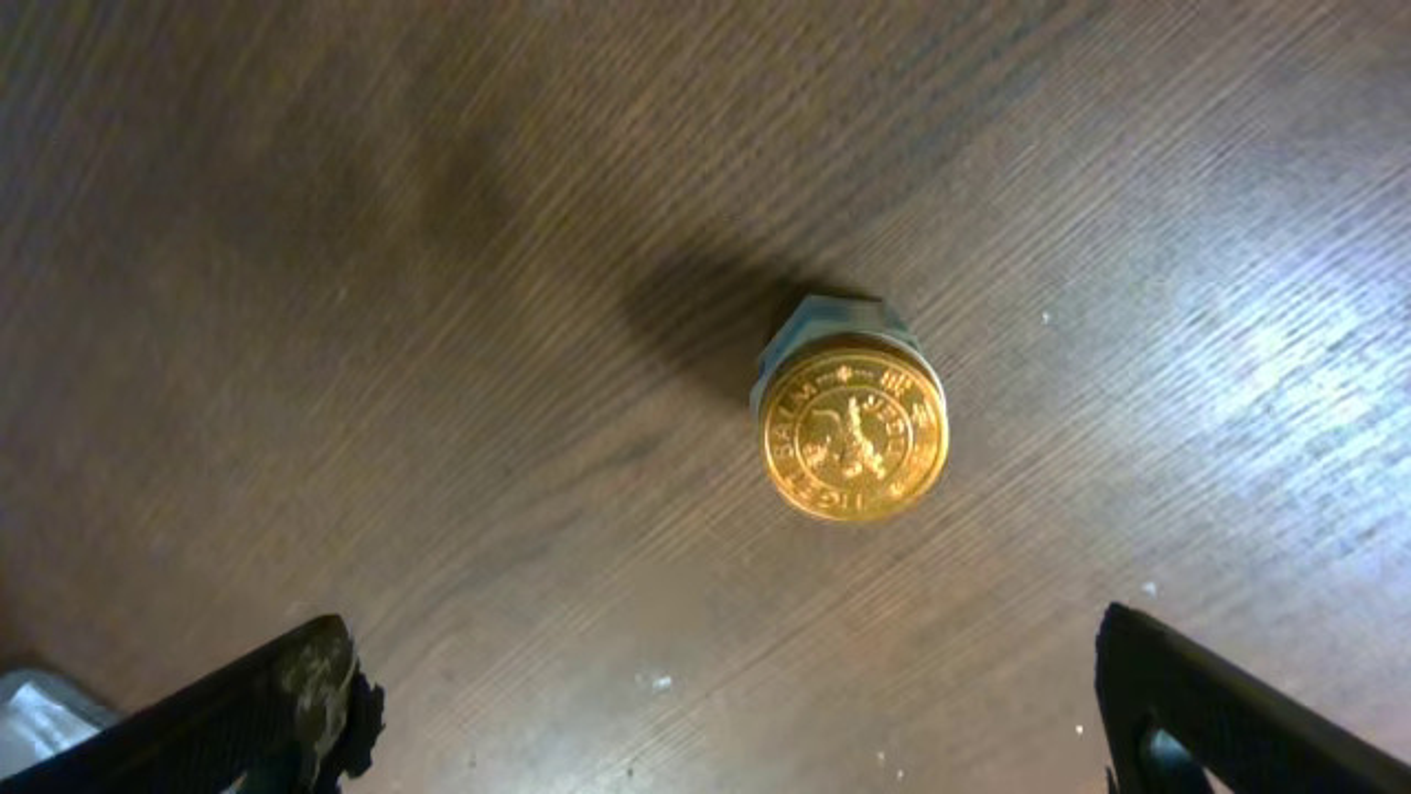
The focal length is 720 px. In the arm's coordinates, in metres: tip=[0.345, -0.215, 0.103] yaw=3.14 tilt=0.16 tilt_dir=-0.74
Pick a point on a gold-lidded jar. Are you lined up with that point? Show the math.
Gold-lidded jar: pixel (845, 398)
Going straight down, the gripper lands at: (748, 394)
Offset right in the image: about 0.022 m
Offset up in the image: about 0.017 m
Image right, in the arm's axes = (cos(yaw), sin(yaw)) = (cos(3.14), sin(3.14)) = (-1.000, 0.002)
Image up, in the arm's axes = (-sin(yaw), cos(yaw)) = (-0.002, -1.000)
Move = offset right * image right + offset up * image up = 0.022 * (-1.000, 0.002) + 0.017 * (-0.002, -1.000) = (-0.022, -0.017) m
New position = tip + move = (0.345, -0.215) + (-0.022, -0.017) = (0.323, -0.232) m
Length of the move = sqrt((-0.022)^2 + (-0.017)^2) = 0.028 m
Lined up (within 0.02 m)? 0.028 >= 0.02, so no
